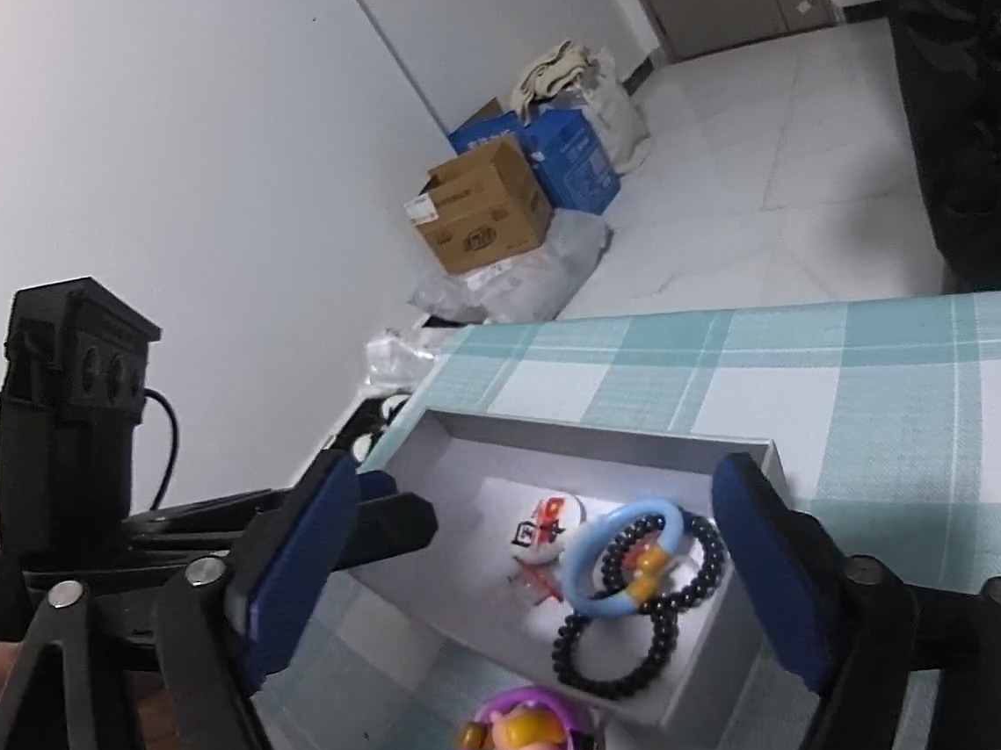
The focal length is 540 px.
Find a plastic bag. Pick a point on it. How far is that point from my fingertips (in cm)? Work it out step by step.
Where the fingertips would meet: pixel (540, 460), depth ≈ 12.9 cm
Plastic bag: pixel (531, 285), depth ≈ 113.9 cm
Forward = object depth − fingertip depth = 113.9 − 12.9 = 101.0 cm
Right of the fingertips ≈ -1.1 cm
Down from the fingertips ≈ -9.0 cm
Straight-line distance = √(forward² + right² + down²) = √(101.0² + (-1.1)² + (-9.0)²) = 101.4 cm
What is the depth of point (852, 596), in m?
0.064
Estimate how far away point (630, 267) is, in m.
1.201
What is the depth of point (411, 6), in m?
1.309
